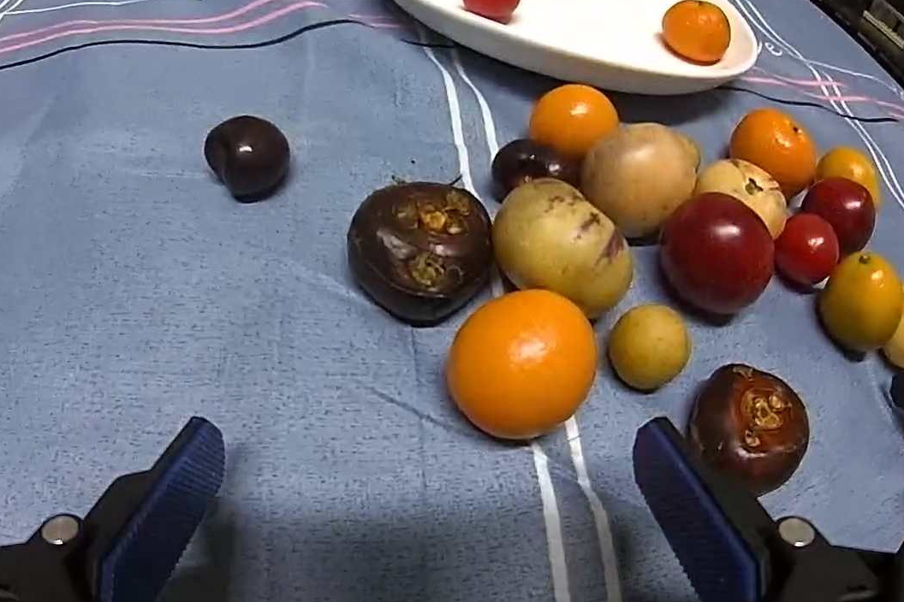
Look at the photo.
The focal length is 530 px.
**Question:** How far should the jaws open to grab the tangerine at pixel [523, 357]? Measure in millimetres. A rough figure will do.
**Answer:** 38

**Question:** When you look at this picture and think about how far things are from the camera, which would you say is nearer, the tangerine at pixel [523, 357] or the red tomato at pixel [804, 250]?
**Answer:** tangerine

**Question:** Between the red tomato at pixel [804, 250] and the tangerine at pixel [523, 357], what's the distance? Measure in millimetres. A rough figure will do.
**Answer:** 141

